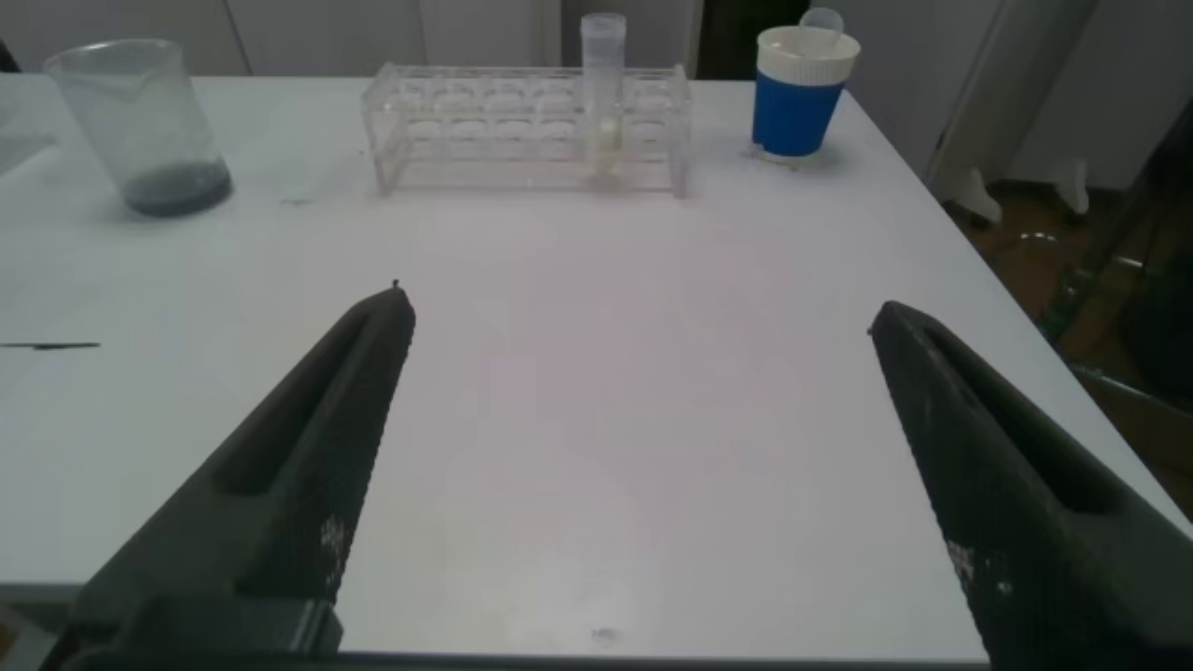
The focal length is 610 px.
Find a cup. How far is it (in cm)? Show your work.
Location: (802, 81)
Edge pixels: (755, 92), (838, 96)
Apparent size = sqrt((838 - 755)^2 + (96 - 92)^2) = 83 px
Physical size ≈ 6.5 cm
Distance from the camera = focal length * physical size / apparent size = 610 * 6.5 / 83 = 47.8 cm
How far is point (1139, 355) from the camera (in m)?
1.311
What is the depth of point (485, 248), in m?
0.418
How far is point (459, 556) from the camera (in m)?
0.258
